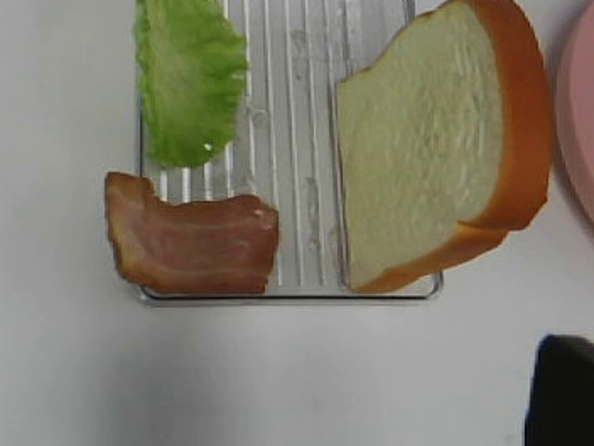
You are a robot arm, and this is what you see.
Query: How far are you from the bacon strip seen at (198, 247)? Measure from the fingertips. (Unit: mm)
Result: Measured from the fingertips, the bacon strip seen at (198, 247) is 269mm away.
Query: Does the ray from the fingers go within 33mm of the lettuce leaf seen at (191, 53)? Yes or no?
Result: Yes
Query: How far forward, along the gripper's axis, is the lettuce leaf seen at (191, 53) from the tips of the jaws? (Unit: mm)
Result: The forward distance from the fingertips along the tool axis to the lettuce leaf seen at (191, 53) is 311mm.
